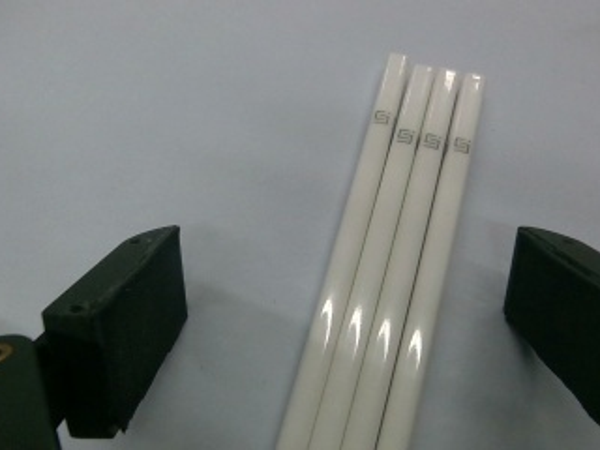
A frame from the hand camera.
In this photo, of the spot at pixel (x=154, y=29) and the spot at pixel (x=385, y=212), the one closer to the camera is the spot at pixel (x=385, y=212).
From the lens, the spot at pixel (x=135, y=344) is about 6.9 centimeters away.
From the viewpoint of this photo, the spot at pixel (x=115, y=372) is 6.2 centimeters away.
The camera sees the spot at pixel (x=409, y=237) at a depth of 10.5 centimeters.
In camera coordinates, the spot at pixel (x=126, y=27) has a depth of 15.3 centimeters.
